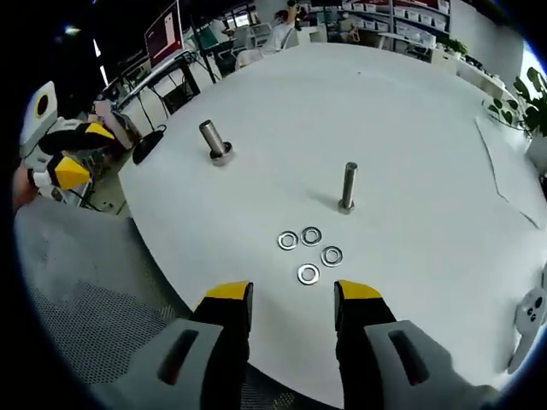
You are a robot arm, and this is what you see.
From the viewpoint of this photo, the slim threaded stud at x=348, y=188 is 0.146 metres away.
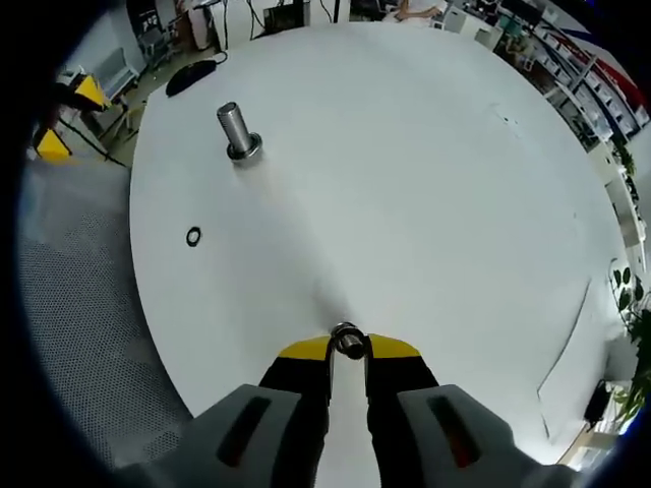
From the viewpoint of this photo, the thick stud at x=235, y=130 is 0.149 metres away.
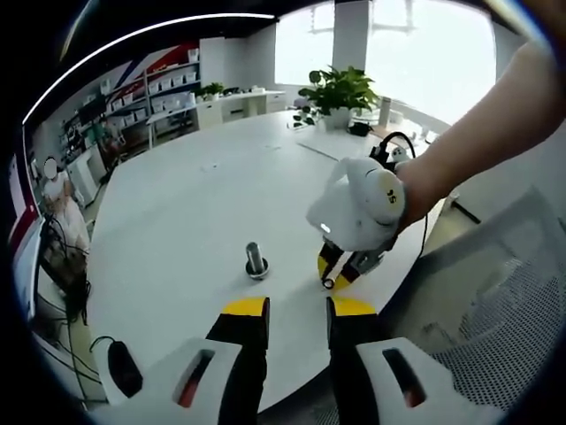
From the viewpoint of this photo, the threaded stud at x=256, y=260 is 0.255 metres away.
